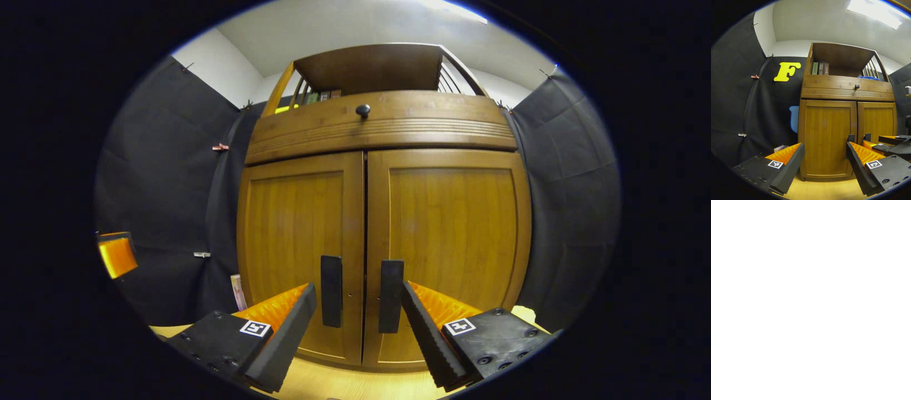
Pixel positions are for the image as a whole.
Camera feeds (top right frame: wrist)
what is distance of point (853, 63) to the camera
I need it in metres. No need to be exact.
It's 0.81 m away.
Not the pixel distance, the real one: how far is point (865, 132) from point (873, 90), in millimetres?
I get 274 mm.
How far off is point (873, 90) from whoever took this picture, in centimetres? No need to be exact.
Point (873, 90) sits about 41 cm away.
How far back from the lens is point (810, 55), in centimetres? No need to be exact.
About 58 cm from the camera.
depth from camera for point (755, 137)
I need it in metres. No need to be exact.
Point (755, 137) sits about 0.71 m away.
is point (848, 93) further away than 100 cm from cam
no
